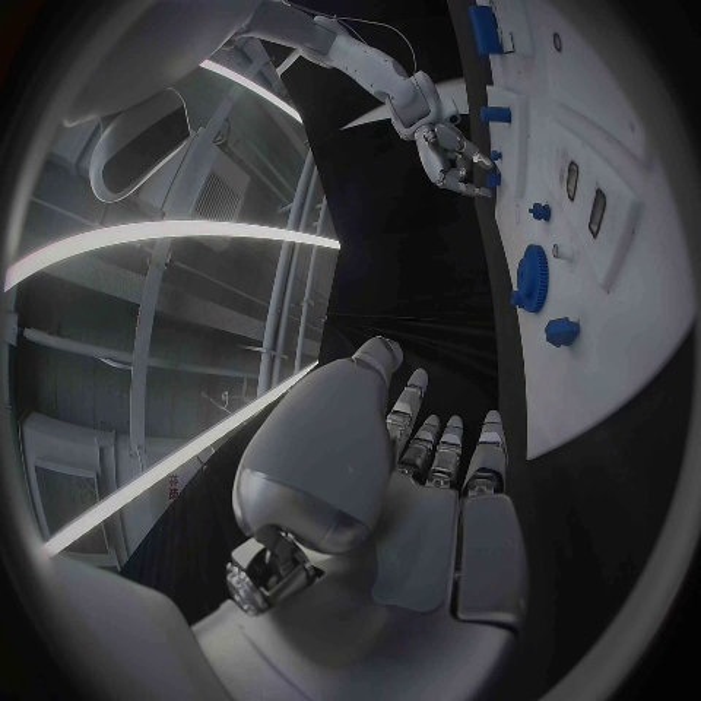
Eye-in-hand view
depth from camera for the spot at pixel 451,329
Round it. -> About 100 cm.
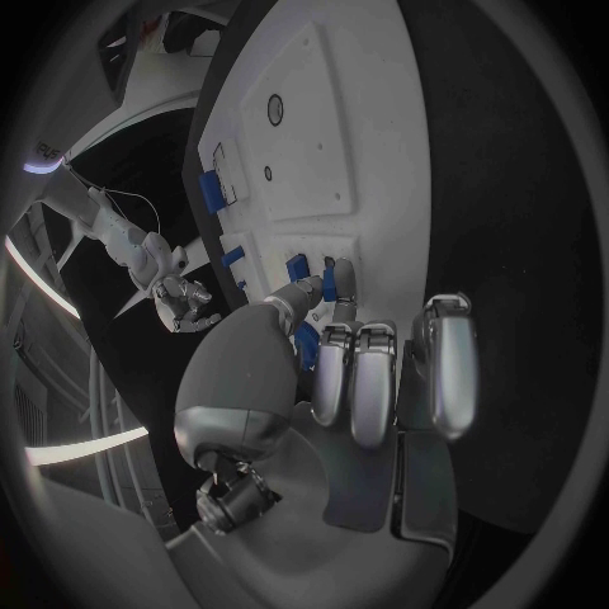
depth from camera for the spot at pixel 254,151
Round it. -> About 14 cm.
